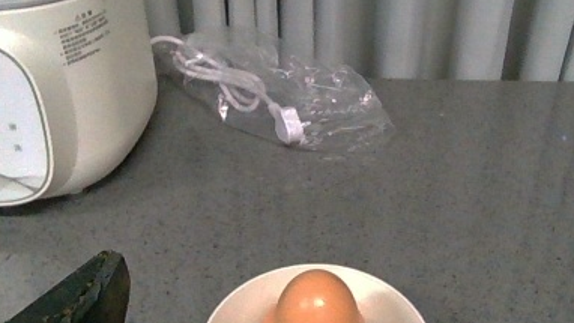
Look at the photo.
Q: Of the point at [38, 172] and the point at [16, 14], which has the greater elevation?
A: The point at [16, 14]
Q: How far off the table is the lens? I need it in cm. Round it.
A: ~29 cm
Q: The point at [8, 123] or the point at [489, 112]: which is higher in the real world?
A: The point at [8, 123]
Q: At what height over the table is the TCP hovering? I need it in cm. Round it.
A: ~22 cm
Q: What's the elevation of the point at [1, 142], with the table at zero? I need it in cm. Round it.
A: ~8 cm
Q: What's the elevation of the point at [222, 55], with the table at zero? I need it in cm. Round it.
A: ~4 cm
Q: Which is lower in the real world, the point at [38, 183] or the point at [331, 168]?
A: The point at [331, 168]
